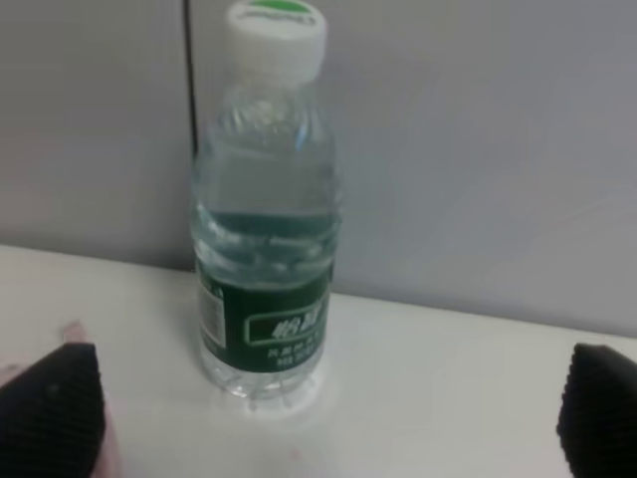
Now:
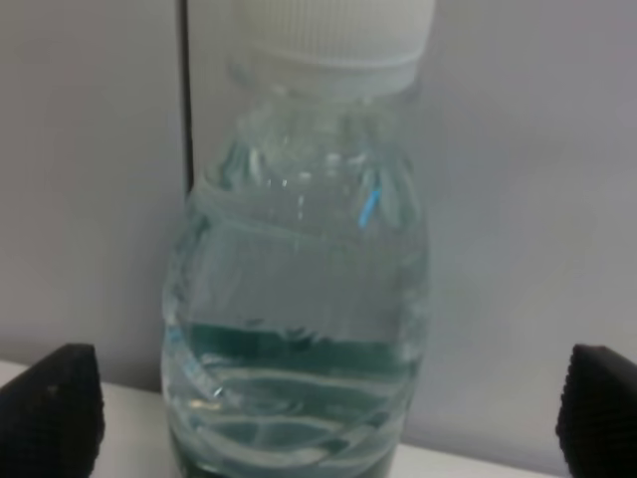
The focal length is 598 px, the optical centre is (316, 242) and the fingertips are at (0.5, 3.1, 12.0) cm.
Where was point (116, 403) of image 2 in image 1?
[148, 277]
